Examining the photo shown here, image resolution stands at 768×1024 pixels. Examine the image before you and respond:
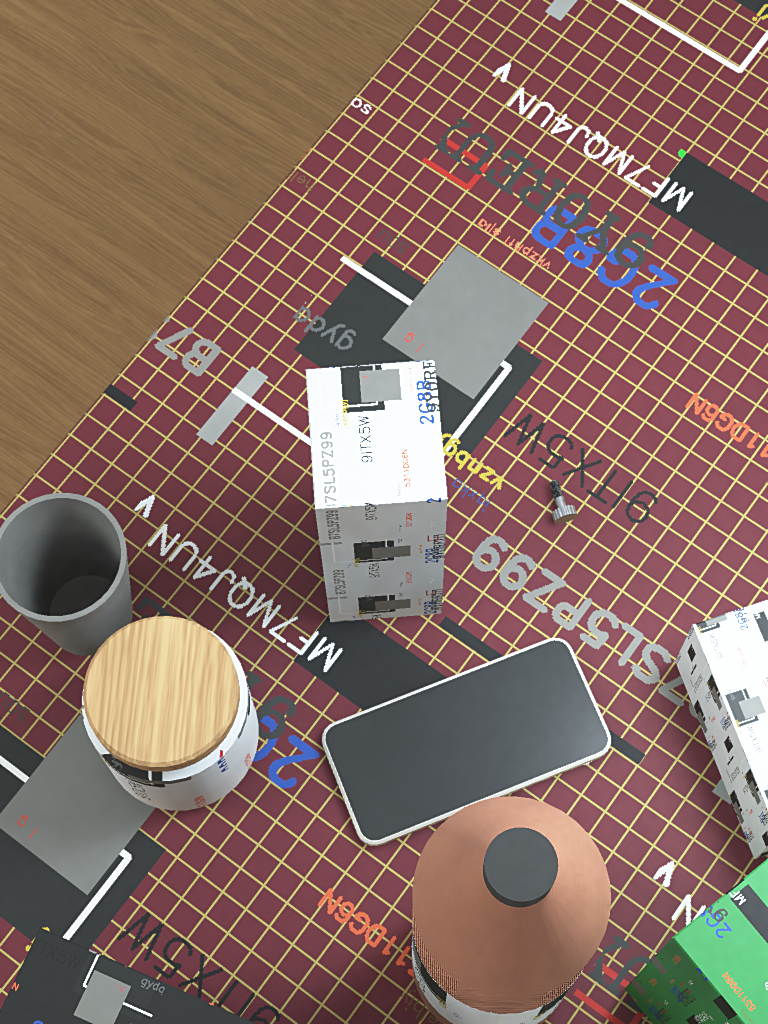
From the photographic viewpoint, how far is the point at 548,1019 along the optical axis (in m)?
1.06

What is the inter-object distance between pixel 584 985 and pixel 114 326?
1.35 meters

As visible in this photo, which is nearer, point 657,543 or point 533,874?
point 533,874

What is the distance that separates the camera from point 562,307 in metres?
1.21

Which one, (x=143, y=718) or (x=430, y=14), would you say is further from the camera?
(x=430, y=14)

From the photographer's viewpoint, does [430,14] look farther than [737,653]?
Yes

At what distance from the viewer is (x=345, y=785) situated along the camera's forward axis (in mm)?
1100

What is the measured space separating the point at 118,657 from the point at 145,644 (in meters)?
0.02

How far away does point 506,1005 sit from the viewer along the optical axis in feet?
2.88

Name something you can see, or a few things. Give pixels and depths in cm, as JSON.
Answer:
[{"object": "bottle", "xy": [505, 912], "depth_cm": 80.1}, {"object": "jar", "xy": [170, 713], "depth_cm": 101.6}]

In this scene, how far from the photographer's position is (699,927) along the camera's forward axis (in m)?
0.87

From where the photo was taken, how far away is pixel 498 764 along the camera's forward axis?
3.619 feet

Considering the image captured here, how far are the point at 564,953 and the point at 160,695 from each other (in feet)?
0.94

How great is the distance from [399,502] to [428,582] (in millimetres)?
133

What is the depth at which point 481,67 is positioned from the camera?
127.1 centimetres

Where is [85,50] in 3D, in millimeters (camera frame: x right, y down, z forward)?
(-369, -570, 2386)

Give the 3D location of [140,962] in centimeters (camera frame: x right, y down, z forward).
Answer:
(-13.6, 25.1, 107.6)

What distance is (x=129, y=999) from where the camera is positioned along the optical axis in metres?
0.87
